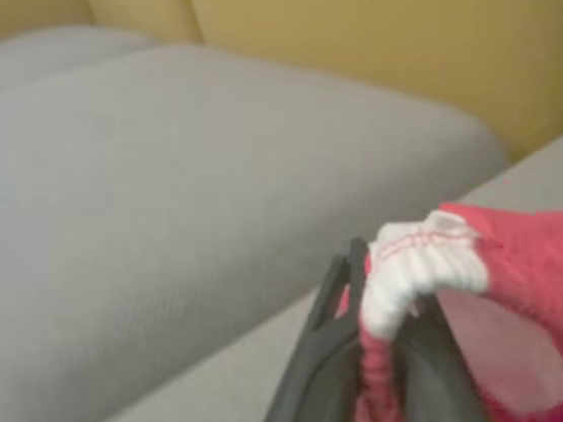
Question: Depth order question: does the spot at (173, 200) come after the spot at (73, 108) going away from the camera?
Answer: Nope

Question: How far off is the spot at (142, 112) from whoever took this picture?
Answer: 75.3 cm

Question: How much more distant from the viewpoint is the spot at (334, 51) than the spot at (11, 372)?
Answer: 48.6 cm

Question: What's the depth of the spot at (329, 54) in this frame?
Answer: 90.1 cm

